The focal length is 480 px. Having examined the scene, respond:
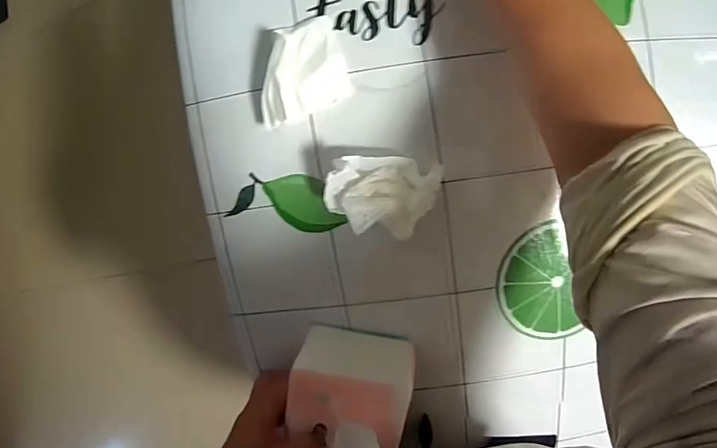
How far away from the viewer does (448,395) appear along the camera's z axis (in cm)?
44.3

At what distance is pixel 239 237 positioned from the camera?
16.39 inches

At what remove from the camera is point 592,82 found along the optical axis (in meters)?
0.228

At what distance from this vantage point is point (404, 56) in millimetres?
360

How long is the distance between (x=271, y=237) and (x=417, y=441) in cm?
25.5

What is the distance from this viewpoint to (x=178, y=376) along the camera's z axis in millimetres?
1798

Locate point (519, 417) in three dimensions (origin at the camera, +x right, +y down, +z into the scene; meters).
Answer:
(0.162, 0.199, 0.438)

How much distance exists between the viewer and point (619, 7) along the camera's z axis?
324 mm

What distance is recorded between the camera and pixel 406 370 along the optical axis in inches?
14.66

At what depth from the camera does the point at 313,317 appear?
433 mm

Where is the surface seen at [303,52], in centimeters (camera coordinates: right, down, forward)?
(-4.4, -13.4, 35.6)

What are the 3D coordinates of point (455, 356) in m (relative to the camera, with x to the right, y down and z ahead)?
(0.090, 0.125, 0.430)

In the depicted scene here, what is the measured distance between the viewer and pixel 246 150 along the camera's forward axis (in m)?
0.396
